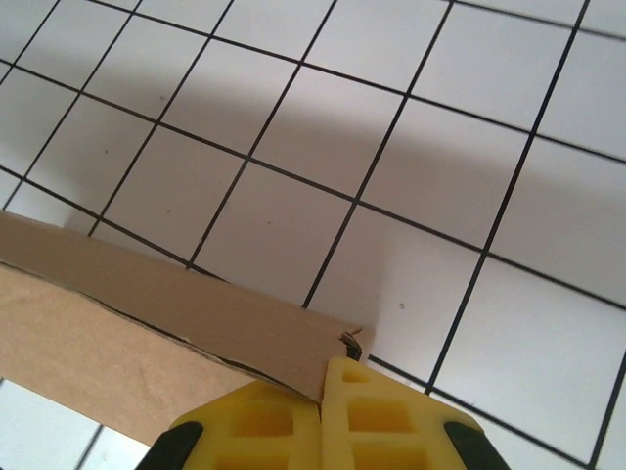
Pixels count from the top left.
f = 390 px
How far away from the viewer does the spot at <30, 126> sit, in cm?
37.9 centimeters

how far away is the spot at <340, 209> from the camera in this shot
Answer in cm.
29.9 centimeters

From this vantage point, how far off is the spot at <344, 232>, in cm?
29.3 centimeters

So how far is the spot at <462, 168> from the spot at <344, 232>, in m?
0.101 meters

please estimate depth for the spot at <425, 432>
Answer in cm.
6.1 centimeters

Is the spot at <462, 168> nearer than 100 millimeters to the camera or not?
no

